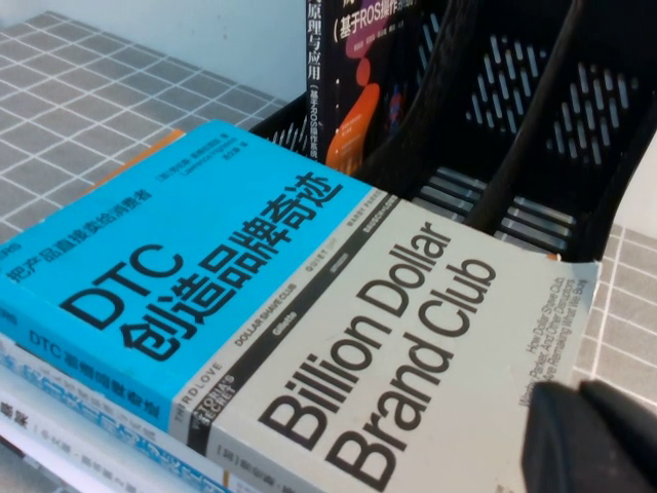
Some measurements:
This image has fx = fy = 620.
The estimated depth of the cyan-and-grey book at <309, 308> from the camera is 27 centimeters.
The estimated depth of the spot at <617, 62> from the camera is 53 centimeters.
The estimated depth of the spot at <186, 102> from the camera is 64 centimeters.
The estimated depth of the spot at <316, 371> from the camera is 24 centimeters.
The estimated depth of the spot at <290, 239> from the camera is 30 centimeters.
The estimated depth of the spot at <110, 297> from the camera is 26 centimeters.
